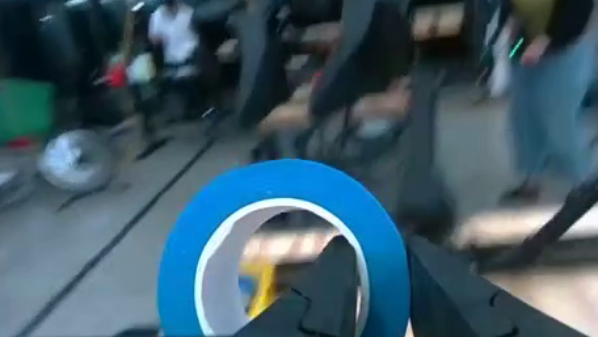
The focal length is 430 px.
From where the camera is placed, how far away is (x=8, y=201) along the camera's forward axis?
393.8 centimetres

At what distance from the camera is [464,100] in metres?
4.304

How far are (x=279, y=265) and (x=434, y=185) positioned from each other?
0.301 m

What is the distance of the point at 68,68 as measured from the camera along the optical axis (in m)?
4.685

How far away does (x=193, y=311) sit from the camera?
0.102 meters

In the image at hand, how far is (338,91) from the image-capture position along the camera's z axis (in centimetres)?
22.0

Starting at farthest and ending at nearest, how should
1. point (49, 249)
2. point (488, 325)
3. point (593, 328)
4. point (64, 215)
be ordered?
point (64, 215) > point (49, 249) > point (593, 328) > point (488, 325)

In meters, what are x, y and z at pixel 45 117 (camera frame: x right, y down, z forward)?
(-2.513, -0.507, 4.530)

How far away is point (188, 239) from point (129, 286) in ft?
8.206

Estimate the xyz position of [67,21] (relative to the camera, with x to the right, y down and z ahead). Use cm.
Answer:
(-230.8, -147.5, 456.3)

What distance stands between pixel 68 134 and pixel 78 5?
1.742 m

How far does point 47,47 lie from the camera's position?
15.075 ft

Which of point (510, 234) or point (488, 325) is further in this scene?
point (510, 234)

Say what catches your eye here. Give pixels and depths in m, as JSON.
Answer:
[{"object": "tape", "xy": [281, 272], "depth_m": 0.712}]

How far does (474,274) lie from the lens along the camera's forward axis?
0.078 meters

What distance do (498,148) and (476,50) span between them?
328.9 centimetres

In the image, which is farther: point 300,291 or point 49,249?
point 49,249

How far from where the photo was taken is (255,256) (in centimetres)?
79.8
